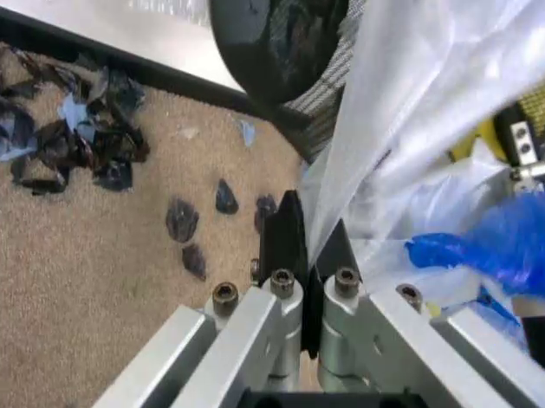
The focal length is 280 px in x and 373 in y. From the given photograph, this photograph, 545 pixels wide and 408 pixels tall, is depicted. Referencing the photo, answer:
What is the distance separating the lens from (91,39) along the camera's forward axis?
1.441ft

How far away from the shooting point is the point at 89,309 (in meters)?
0.398

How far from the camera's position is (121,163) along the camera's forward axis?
0.473m

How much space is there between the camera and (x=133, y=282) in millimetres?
445

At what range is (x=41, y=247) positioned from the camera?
0.383 meters

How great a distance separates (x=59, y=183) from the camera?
0.409 meters

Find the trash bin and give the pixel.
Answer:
(279, 41)

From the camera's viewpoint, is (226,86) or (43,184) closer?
(43,184)

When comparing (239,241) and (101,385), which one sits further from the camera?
(239,241)

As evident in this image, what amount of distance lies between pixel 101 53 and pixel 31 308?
0.303 metres

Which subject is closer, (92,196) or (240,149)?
(92,196)

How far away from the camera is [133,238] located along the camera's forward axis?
46.2 cm

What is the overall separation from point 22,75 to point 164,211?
9.78 inches

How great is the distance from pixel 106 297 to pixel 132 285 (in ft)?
0.125

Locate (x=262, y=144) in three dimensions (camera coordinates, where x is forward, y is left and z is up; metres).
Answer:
(0.696, 0.024, 0.111)

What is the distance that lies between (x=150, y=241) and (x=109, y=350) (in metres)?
0.137

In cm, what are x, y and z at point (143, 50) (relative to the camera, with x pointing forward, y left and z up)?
(47.8, 21.9, 19.6)

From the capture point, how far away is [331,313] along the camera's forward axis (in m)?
0.089
